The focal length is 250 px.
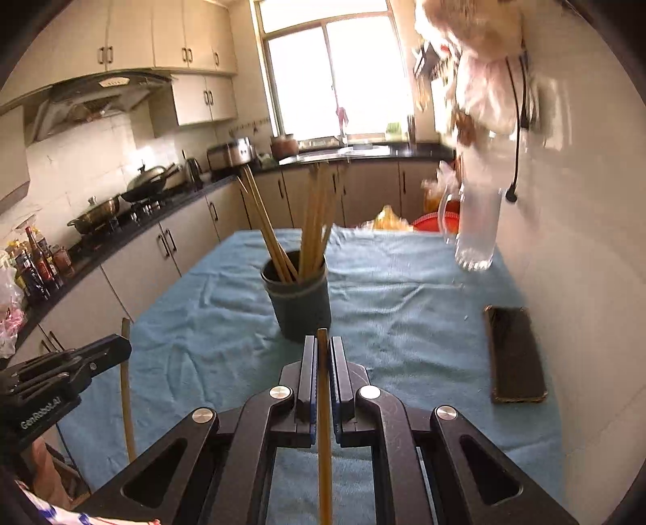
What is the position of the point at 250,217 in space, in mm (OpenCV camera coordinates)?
(-512, -465, 1767)

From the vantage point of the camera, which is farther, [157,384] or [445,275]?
[445,275]

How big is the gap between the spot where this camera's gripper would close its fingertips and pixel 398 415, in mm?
68

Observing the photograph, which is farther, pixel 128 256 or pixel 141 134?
pixel 141 134

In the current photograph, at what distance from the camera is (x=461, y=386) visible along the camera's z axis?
0.23m

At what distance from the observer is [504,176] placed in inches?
21.36

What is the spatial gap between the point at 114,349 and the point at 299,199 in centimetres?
156.1

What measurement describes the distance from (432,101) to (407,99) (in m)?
0.19

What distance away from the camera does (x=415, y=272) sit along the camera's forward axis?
1.387ft

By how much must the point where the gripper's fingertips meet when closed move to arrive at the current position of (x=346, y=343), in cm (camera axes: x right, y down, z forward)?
(3.5, 4.8, 18.8)

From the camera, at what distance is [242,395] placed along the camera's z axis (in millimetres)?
266

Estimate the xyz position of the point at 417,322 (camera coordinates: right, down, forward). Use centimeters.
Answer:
(13.8, 6.0, 32.6)

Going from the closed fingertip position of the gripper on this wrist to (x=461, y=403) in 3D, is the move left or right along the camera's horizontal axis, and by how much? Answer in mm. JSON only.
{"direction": "right", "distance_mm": 154}

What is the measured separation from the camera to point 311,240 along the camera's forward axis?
314mm

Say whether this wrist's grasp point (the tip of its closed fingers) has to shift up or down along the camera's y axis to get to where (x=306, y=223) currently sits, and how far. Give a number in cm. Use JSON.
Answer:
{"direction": "up", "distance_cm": 10.8}

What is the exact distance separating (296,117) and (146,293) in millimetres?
1804

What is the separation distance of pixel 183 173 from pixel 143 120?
595 millimetres

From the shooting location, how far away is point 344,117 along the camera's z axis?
149.6cm

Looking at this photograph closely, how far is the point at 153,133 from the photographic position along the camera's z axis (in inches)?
51.36

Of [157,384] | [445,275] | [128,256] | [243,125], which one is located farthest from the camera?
[243,125]

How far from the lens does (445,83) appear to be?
35.69 inches

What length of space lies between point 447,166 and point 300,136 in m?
1.41

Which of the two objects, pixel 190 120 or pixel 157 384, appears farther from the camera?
pixel 190 120

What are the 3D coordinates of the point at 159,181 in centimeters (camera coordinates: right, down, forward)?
(-92.6, -56.4, 114.0)

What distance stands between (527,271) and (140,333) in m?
0.87

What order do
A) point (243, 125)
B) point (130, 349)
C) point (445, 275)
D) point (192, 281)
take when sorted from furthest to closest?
point (243, 125), point (192, 281), point (445, 275), point (130, 349)

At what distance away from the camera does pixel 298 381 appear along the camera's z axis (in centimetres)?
8.6
